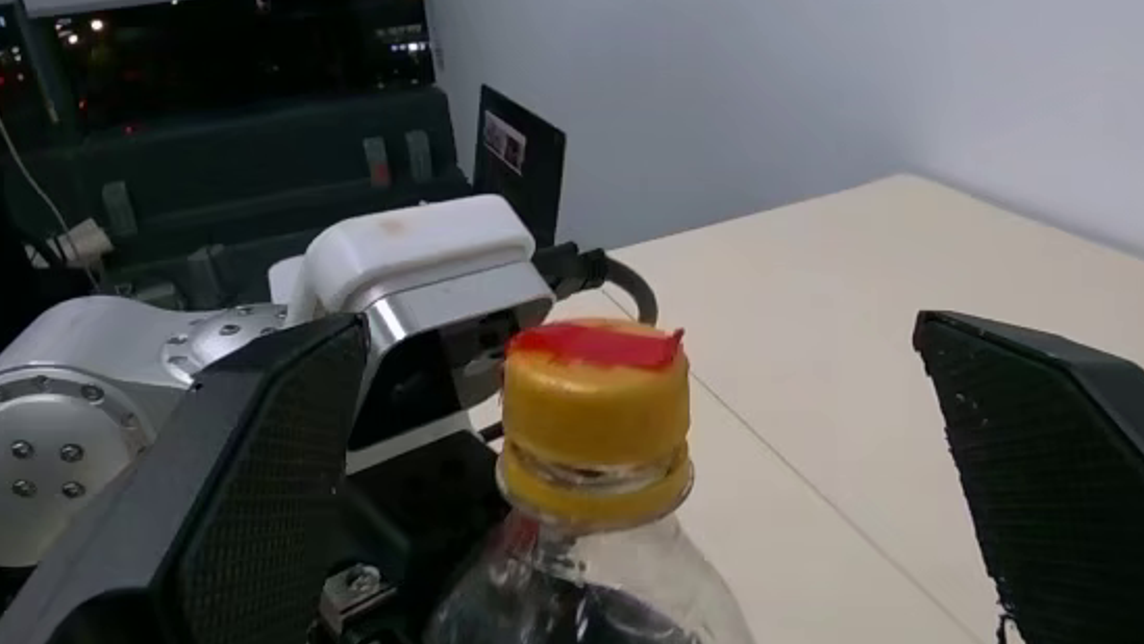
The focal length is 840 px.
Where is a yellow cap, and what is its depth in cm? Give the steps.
Location: (597, 386)
Edges: (597, 322), (597, 522)
Apparent size = 522 − 322 = 200 px
Actual size ≈ 2.8 cm
Distance from the camera = focal length × actual size ÷ apparent size = 840 × 2.8 ÷ 200 = 11.8 cm
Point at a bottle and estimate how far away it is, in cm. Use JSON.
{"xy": [592, 636], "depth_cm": 12.1}
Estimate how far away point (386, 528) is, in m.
0.168
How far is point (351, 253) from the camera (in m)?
0.159
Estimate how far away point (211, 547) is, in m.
0.062
